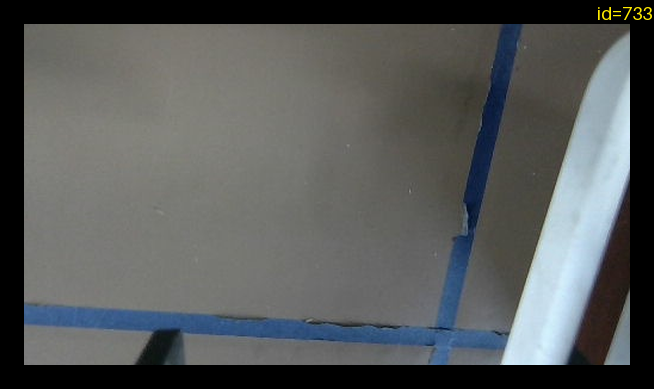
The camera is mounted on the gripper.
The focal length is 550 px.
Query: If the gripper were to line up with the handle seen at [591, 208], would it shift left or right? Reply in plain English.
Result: Compared with the jaws, the handle seen at [591, 208] is off to the right.
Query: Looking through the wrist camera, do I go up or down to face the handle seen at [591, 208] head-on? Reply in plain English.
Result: To point straight at the handle seen at [591, 208], the robot's hand shifts in its camera picture up.
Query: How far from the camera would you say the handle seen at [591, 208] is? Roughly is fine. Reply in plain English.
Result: The handle seen at [591, 208] has a depth from the camera of 6 inches.
